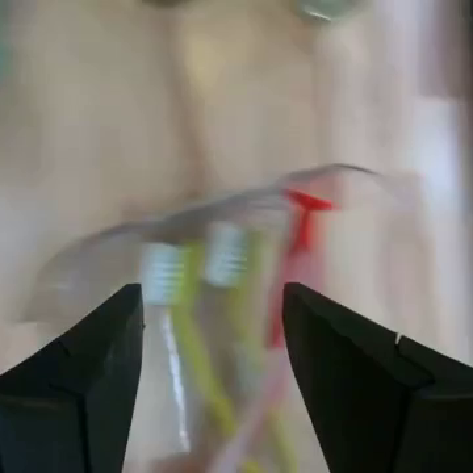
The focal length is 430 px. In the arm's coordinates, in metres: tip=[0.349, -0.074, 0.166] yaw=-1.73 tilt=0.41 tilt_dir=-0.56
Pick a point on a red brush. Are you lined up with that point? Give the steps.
Red brush: pixel (304, 230)
Where the gripper would land: (154, 269)
Offset right in the picture ≈ 0.107 m
Offset up in the picture ≈ 0.027 m
Picture right, in the arm's axes = (cos(yaw), sin(yaw)) = (cos(-1.73), sin(-1.73)) = (-0.159, -0.987)
Picture up, in the arm's axes = (-sin(yaw), cos(yaw)) = (0.987, -0.159)
Move = offset right × picture right + offset up × picture up = 0.107 × (-0.159, -0.987) + 0.027 × (0.987, -0.159) = (0.010, -0.110) m
Goal = tip + move = (0.349, -0.074) + (0.010, -0.110) = (0.359, -0.184) m
Distance to move = √(0.010² + (-0.110)²) = 0.110 m
Lined up (within 0.02 m)? 0.110 ≥ 0.02, so no
